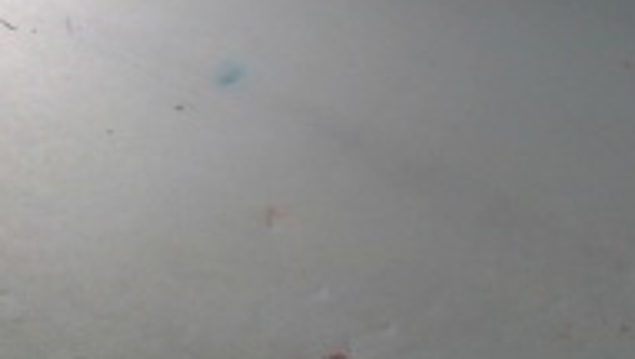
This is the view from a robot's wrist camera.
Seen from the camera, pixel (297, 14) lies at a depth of 25.6 centimetres.
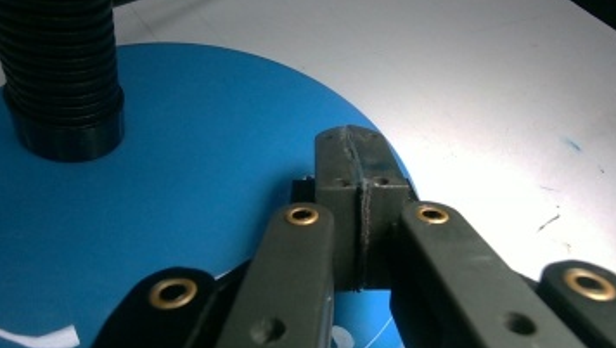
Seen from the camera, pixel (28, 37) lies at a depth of 7.4 centimetres.
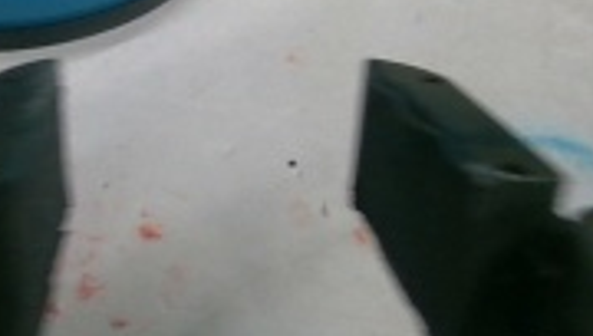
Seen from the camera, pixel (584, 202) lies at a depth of 18.2 centimetres.
